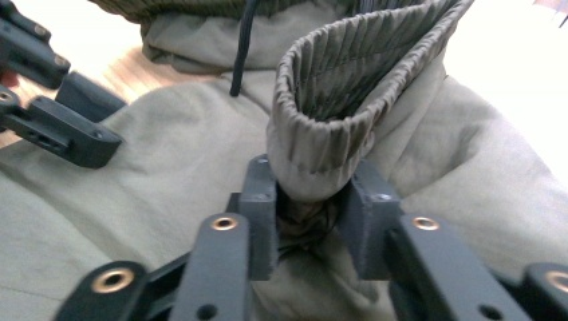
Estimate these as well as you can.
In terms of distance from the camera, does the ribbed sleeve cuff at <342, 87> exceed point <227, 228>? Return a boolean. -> True
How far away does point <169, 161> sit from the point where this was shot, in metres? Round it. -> 0.16
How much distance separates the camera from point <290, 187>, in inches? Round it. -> 3
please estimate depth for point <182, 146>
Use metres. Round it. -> 0.16
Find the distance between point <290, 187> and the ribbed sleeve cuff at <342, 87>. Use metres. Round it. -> 0.04
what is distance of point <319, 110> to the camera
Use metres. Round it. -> 0.11
